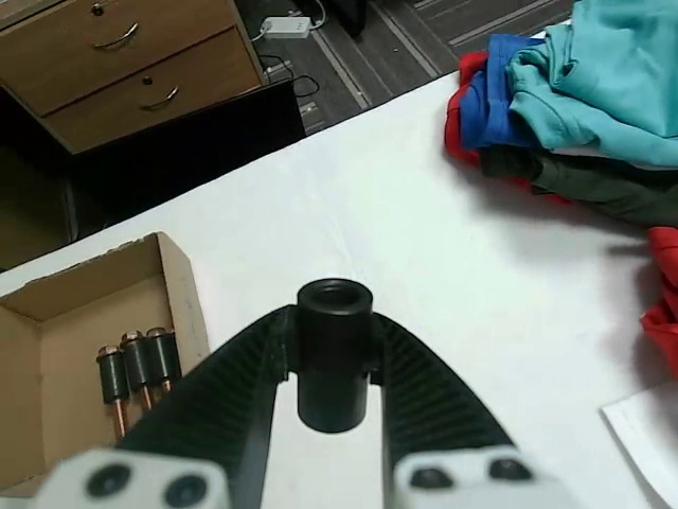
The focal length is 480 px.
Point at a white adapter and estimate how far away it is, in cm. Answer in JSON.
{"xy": [289, 23], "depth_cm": 168.3}
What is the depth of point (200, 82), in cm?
119.1
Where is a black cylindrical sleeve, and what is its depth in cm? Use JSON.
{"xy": [334, 318], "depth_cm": 12.4}
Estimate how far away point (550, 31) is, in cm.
38.9
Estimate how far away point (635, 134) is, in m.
0.31
